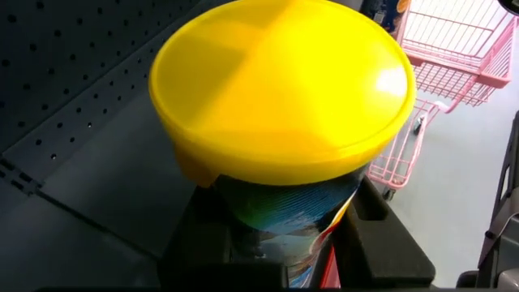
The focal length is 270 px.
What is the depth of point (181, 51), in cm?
7.4
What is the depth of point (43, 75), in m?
0.252
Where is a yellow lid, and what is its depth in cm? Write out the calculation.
Pixel: (284, 92)
Edges: (150, 92), (414, 92)
Size in pixels = 414 - 150 = 264 px
Actual size: about 6.5 cm
Depth = focal length * actual size / size in pixels = 270 * 6.5 / 264 = 6.6 cm
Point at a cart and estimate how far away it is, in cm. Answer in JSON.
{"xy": [467, 76], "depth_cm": 82.4}
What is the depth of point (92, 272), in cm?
23.1
